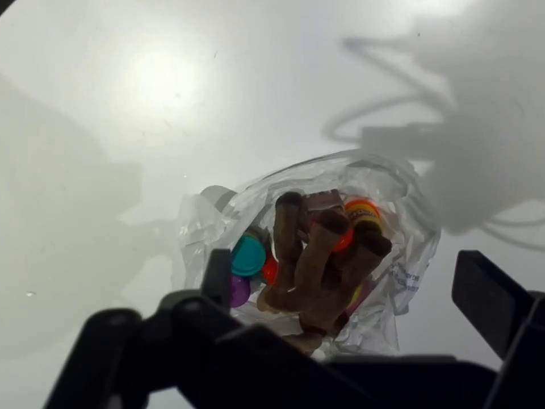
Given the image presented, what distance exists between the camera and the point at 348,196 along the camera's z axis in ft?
1.723

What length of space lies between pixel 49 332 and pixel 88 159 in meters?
0.274

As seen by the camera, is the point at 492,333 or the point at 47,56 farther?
the point at 47,56

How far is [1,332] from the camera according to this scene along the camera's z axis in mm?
603

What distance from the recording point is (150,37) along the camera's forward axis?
18.67 inches

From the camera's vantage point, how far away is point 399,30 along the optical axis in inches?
18.57

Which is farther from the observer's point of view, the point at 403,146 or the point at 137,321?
the point at 403,146

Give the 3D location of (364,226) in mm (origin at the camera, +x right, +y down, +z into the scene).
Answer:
(104, 25, 471)

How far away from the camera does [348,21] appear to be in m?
0.469

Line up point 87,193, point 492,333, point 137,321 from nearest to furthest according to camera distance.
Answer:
1. point 137,321
2. point 492,333
3. point 87,193

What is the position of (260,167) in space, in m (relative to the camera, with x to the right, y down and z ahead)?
(-0.015, -0.046, 0.520)

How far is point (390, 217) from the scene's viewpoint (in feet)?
1.734

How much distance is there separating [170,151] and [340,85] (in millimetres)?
221

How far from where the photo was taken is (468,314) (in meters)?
0.150

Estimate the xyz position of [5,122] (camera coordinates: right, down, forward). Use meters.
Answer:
(-0.326, -0.100, 0.503)

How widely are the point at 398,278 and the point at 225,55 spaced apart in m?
0.334

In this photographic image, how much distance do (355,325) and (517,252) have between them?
235mm

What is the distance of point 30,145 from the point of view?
512 mm

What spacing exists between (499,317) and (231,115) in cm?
41.4

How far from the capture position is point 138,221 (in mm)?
543

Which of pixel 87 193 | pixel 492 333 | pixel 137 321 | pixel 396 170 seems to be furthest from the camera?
pixel 87 193

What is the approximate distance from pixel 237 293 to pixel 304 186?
152 millimetres

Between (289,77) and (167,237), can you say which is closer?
(289,77)
